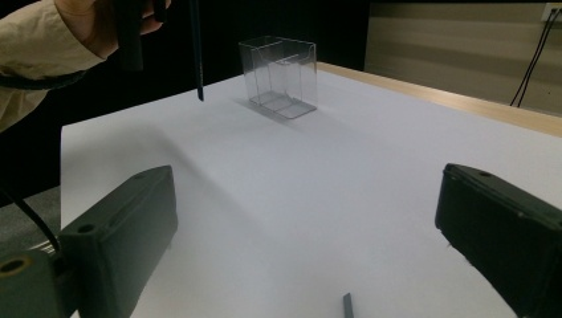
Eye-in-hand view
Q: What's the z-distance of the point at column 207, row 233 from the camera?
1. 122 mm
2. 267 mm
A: 2
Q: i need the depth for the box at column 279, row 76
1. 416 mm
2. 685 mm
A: 1
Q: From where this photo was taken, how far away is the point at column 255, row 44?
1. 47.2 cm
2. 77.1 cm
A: 1
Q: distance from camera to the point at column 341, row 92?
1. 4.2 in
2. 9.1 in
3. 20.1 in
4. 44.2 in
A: 3
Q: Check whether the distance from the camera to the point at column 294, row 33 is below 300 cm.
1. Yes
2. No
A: 1
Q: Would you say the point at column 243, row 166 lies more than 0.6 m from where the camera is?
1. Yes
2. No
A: 2
